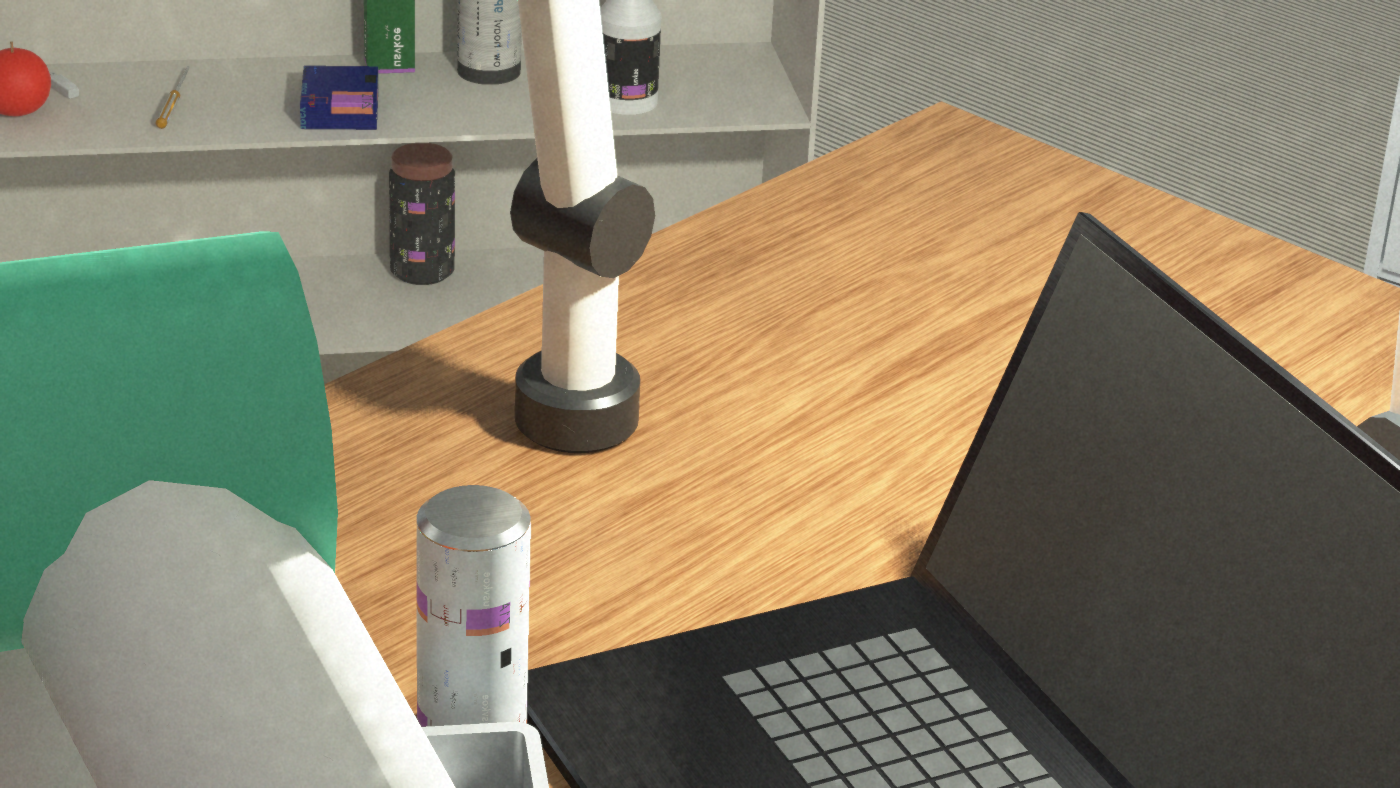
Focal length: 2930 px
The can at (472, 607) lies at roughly 1.36 meters from the camera.
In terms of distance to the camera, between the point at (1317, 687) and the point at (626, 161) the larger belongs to the point at (626, 161).
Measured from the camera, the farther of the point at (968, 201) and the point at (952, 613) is the point at (968, 201).
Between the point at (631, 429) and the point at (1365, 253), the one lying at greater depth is the point at (1365, 253).
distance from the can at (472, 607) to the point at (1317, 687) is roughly 0.39 meters
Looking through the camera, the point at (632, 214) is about 1.61 meters away.
